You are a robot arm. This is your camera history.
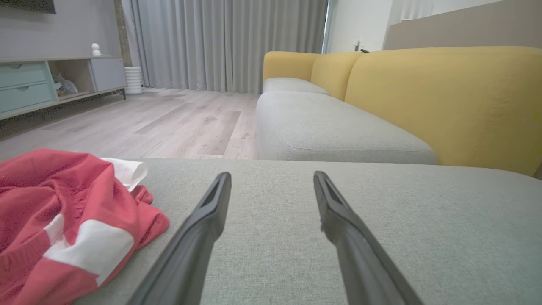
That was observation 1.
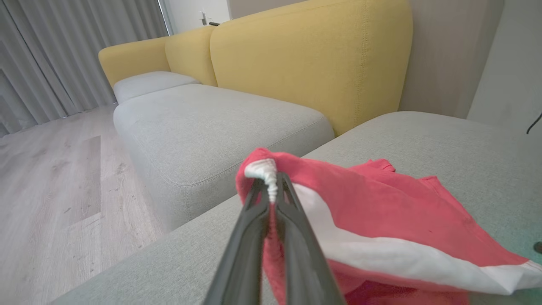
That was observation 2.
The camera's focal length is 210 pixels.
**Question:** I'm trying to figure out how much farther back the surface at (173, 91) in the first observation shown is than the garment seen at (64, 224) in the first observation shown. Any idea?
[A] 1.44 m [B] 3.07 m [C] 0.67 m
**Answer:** [B]

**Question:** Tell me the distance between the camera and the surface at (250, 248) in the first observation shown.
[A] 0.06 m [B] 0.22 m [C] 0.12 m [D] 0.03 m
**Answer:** [B]

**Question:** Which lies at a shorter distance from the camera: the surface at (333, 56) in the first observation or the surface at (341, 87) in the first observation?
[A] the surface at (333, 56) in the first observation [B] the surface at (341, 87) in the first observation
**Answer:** [B]

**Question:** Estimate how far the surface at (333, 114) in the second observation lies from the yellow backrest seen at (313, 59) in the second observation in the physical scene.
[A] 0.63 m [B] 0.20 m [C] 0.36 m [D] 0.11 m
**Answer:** [B]

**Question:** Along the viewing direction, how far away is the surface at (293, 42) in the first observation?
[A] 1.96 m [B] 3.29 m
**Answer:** [B]

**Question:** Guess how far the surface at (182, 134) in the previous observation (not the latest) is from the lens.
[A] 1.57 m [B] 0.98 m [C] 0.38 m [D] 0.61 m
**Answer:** [A]

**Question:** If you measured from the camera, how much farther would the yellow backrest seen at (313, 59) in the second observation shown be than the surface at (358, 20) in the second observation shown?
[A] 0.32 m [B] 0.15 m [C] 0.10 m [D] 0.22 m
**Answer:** [B]

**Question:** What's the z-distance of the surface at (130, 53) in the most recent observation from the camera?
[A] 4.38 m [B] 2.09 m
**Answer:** [B]

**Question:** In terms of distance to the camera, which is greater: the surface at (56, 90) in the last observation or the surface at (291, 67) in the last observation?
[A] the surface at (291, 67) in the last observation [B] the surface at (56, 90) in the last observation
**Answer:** [B]

